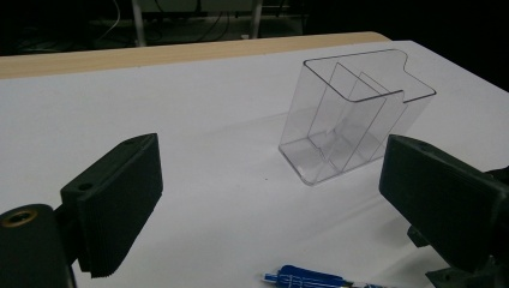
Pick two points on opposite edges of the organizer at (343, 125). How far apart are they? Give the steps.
Physical size ≈ 16.0 cm
Edges: (283, 155), (406, 61)
Size in the image = √((406 − 283)² + (155 − 61)²) = 155 px
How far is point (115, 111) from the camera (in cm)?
29.1
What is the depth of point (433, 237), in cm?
8.1
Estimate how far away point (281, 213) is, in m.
0.230
